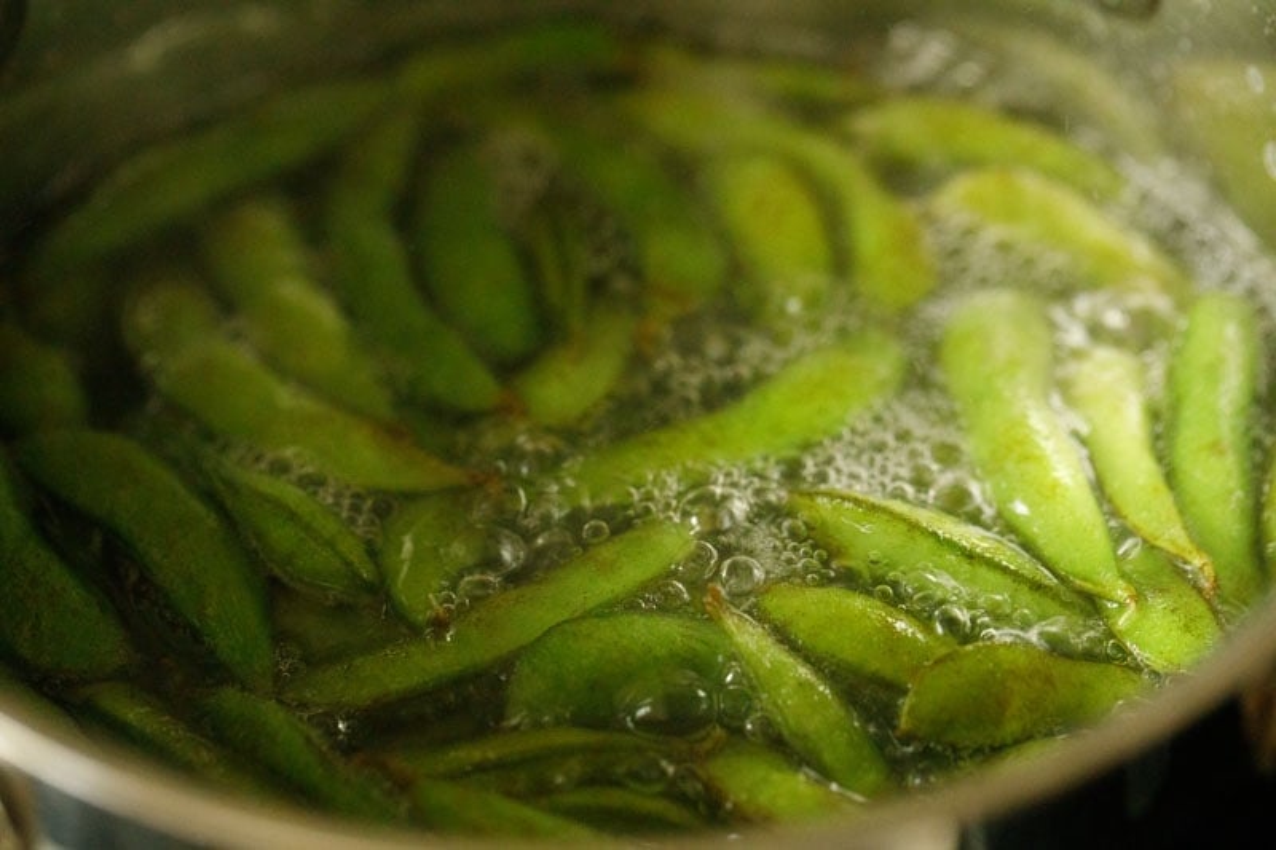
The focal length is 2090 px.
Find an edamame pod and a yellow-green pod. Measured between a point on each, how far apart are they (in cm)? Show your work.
Edamame pod: pixel (500, 622), depth ≈ 28.5 cm
Yellow-green pod: pixel (1026, 436), depth ≈ 30.7 cm
Difference in the image plane ≈ 8.0 cm
Depth difference = 30.7 − 28.5 = 2.2 cm
Straight-line distance = √(difference in the image plane² + depth difference²) = √(8.0² + 2.2²) = 8.3 cm
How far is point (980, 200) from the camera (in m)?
0.35
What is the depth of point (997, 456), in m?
0.31
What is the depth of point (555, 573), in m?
0.29
